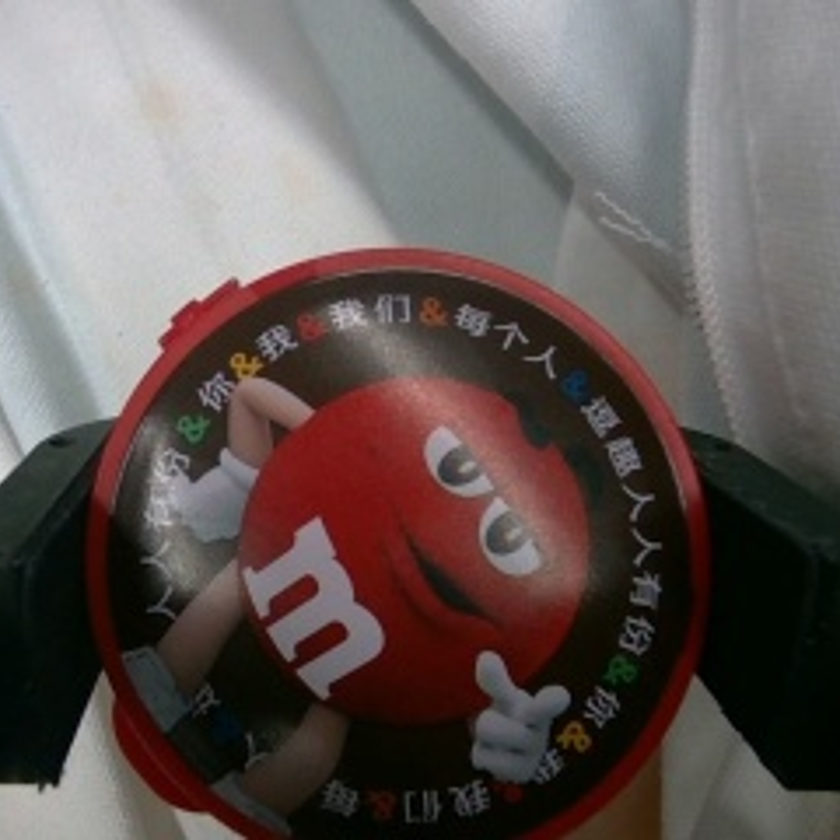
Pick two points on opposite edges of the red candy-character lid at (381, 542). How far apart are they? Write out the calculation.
Actual size ≈ 5.6 cm
Endpoints: (92, 542), (705, 542)
Size in the image = 705 - 92 = 613 px
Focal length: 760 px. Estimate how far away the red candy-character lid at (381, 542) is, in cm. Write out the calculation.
Depth = focal length * actual size / size in the image = 760 * 5.6 / 613 = 6.9 cm
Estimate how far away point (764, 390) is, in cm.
8.6
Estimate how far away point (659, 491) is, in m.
0.068
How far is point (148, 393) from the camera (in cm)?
7.1
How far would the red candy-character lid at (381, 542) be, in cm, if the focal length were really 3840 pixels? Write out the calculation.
Depth = focal length * actual size / size in the image = 3840 * 5.6 / 613 = 35.1 cm
